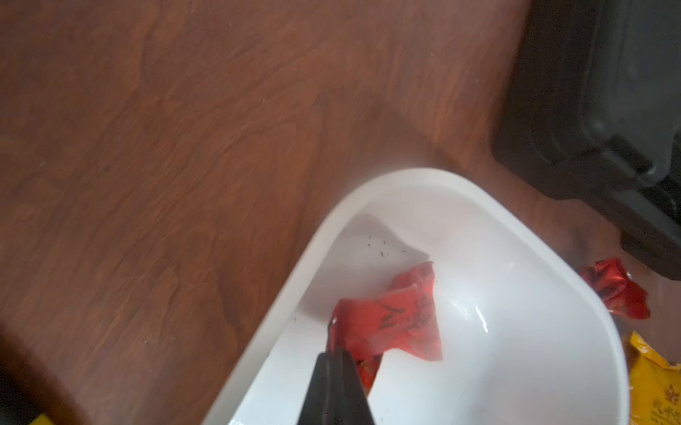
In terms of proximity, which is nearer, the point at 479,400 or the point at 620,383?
the point at 620,383

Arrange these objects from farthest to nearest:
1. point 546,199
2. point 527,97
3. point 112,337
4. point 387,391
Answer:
point 546,199 → point 527,97 → point 387,391 → point 112,337

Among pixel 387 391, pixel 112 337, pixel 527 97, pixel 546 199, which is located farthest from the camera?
pixel 546 199

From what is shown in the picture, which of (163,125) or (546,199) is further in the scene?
(546,199)

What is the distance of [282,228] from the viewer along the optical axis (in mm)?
140

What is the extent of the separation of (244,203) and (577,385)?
0.644ft

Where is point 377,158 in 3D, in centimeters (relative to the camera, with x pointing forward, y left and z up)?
(16.3, -2.3, 3.2)

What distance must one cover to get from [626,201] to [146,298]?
288 millimetres

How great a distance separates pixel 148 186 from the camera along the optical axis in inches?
4.80

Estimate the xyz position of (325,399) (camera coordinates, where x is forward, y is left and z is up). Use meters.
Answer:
(0.067, 0.004, -0.047)

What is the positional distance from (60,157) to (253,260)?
97mm

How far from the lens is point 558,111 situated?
0.149 metres

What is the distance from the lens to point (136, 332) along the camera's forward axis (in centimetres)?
11.5

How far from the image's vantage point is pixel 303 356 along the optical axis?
0.442ft

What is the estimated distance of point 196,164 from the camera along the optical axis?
0.130 m

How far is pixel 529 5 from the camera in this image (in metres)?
0.222

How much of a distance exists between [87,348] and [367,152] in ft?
0.551

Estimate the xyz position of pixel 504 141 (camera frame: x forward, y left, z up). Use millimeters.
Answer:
(180, -116, 47)

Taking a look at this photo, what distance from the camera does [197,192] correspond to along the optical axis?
0.422 ft

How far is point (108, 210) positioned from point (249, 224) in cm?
6.4

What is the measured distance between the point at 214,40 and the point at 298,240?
4.49 inches

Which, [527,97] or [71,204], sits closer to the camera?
[71,204]

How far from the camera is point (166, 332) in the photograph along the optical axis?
119mm
